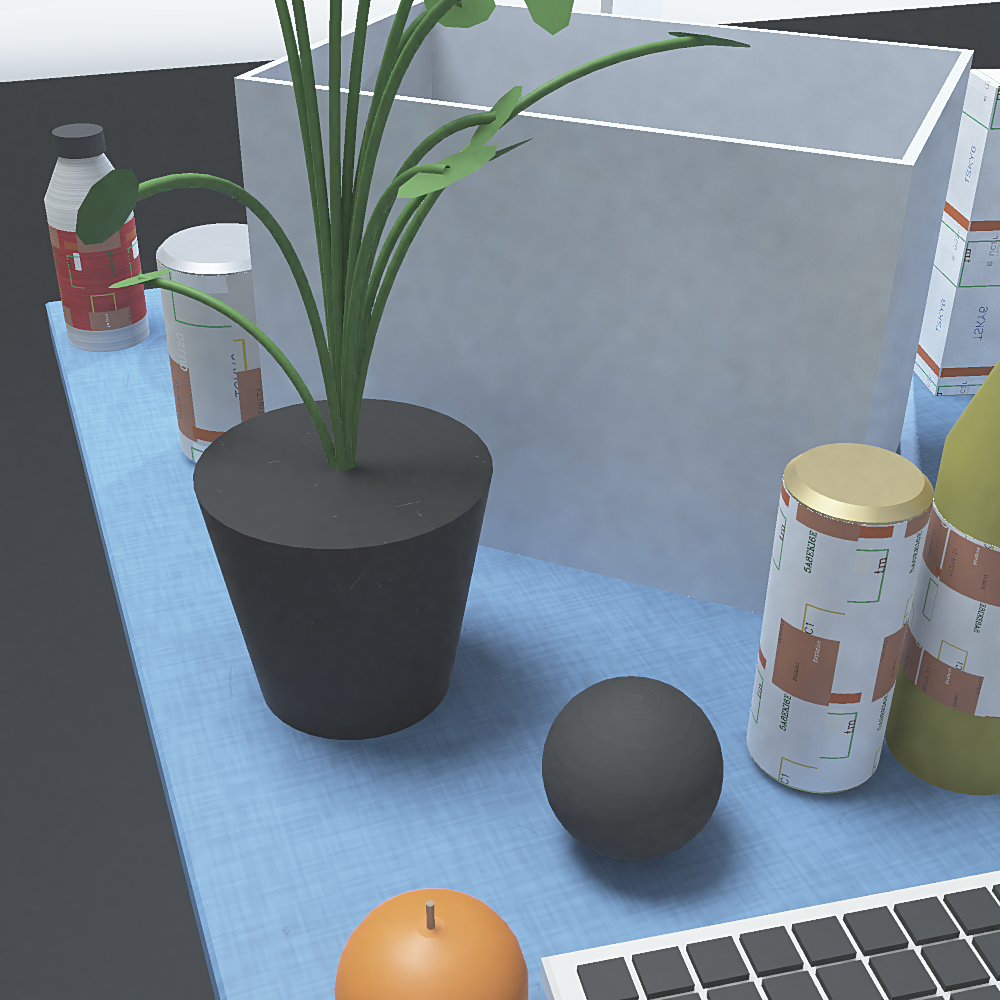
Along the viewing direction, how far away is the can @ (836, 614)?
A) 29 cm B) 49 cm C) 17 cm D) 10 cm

B

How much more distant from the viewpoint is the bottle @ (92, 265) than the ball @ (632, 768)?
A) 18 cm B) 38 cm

B

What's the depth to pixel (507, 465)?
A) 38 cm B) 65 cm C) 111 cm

B

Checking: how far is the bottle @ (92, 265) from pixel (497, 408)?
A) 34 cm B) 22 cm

A

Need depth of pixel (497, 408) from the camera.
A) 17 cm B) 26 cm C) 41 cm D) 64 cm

D

